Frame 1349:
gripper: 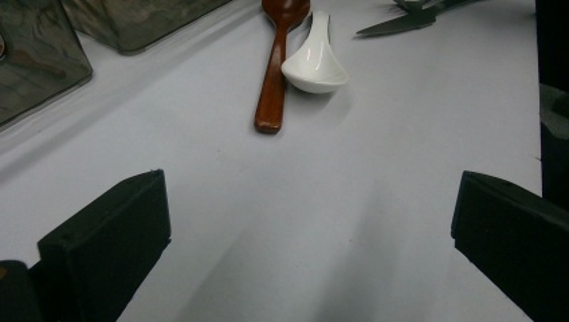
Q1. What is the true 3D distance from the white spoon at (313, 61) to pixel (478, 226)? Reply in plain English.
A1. The 3D distance between the white spoon at (313, 61) and pixel (478, 226) comes to 15.2 centimetres.

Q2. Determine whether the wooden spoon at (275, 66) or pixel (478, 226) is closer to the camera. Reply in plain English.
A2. When the wooden spoon at (275, 66) and pixel (478, 226) are compared by distance to the camera, the closer is pixel (478, 226).

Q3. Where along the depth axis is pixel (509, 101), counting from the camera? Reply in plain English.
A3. The camera sees pixel (509, 101) at a depth of 21.4 centimetres.

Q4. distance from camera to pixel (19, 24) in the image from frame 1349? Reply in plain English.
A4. The camera is separated from pixel (19, 24) in the image from frame 1349 by 13.7 centimetres.

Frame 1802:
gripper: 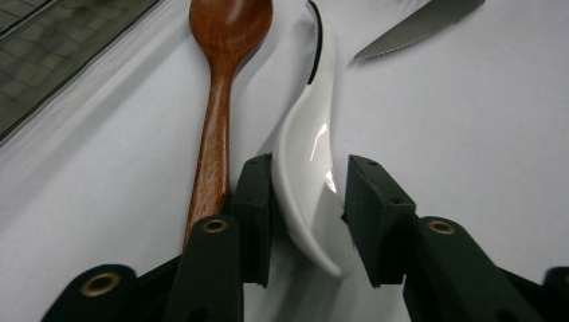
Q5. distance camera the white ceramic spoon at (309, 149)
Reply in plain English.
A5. The white ceramic spoon at (309, 149) has a depth from the camera of 10.1 centimetres.

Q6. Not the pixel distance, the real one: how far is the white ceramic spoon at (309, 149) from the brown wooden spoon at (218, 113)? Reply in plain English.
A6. Measured point to point, the white ceramic spoon at (309, 149) and the brown wooden spoon at (218, 113) are 4.1 centimetres apart.

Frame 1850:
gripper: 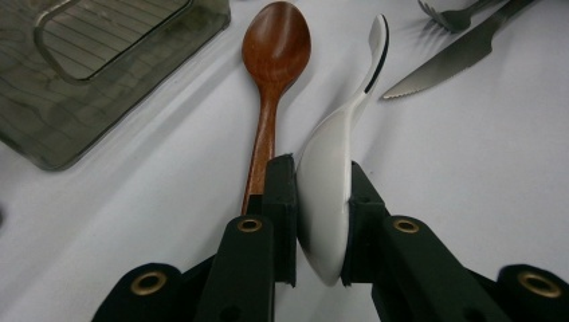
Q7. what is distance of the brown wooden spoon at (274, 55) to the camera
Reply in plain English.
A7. Seen from the camera, the brown wooden spoon at (274, 55) lies at a depth of 17.0 centimetres.

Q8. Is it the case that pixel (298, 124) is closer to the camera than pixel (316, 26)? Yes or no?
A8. Yes.

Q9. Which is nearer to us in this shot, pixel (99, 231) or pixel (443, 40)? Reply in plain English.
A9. Measured from the camera, the closer of pixel (99, 231) and pixel (443, 40) is pixel (99, 231).

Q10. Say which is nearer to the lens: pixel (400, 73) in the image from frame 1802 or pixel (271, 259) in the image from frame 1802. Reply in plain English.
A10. Out of pixel (400, 73) in the image from frame 1802 and pixel (271, 259) in the image from frame 1802, closest to the camera is pixel (271, 259) in the image from frame 1802.

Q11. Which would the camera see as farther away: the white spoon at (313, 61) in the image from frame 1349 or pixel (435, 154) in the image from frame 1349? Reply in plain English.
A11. Looking at the white spoon at (313, 61) in the image from frame 1349 and pixel (435, 154) in the image from frame 1349, the one further back is the white spoon at (313, 61) in the image from frame 1349.

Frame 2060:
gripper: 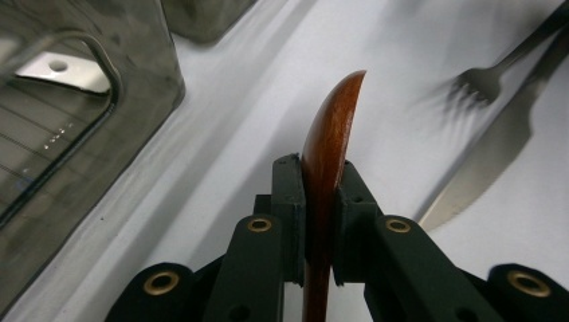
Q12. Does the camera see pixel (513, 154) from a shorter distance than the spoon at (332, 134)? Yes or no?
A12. No.

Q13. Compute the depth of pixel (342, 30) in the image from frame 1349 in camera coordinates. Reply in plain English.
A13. Pixel (342, 30) in the image from frame 1349 has a depth from the camera of 25.2 centimetres.

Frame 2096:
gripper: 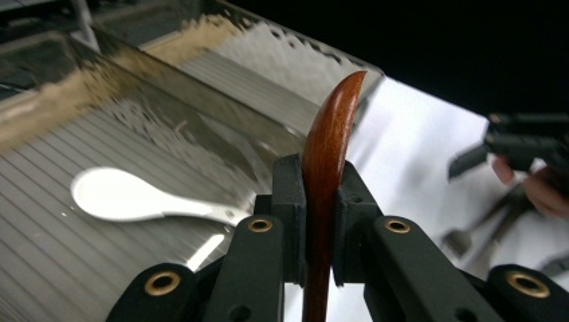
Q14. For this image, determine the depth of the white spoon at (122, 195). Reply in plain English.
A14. The camera is separated from the white spoon at (122, 195) by 22.1 centimetres.

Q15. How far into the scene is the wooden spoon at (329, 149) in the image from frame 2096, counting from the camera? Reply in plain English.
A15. The wooden spoon at (329, 149) in the image from frame 2096 lies at roughly 7.8 centimetres from the camera.

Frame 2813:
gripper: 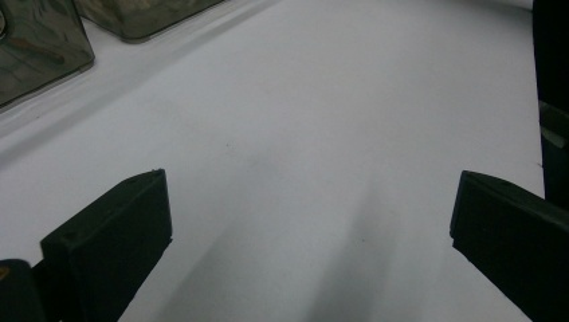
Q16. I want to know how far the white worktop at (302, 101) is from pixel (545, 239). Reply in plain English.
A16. Pixel (545, 239) lies at a distance from the white worktop at (302, 101) of about 14.1 centimetres.

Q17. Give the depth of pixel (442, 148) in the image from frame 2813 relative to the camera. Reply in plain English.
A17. From the lens, pixel (442, 148) in the image from frame 2813 is about 17.8 centimetres away.

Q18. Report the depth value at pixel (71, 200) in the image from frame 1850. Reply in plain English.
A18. From where the picture was taken, pixel (71, 200) in the image from frame 1850 is about 13.7 centimetres away.

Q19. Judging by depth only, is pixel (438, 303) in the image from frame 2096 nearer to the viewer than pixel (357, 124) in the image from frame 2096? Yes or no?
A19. Yes.

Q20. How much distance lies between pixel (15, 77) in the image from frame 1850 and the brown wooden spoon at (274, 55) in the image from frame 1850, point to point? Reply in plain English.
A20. Going straight from pixel (15, 77) in the image from frame 1850 to the brown wooden spoon at (274, 55) in the image from frame 1850 covers 11.7 centimetres.

